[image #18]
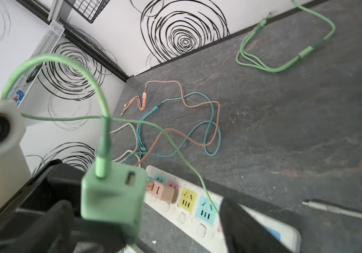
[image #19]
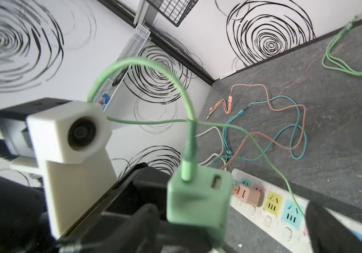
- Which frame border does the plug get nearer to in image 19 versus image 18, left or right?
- Right.
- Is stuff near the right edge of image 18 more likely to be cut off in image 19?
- Yes.
